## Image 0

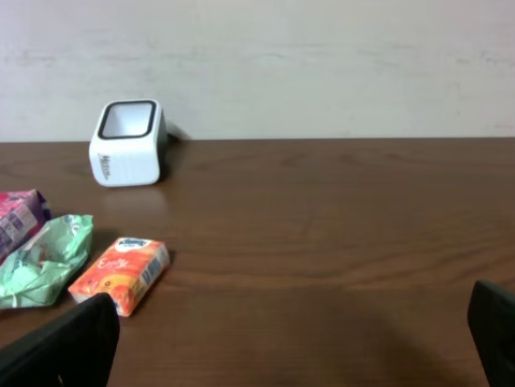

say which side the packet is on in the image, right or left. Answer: Left.
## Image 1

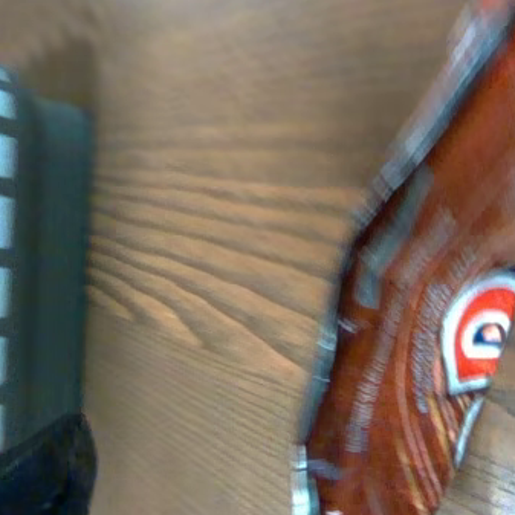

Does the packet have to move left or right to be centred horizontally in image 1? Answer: Left.
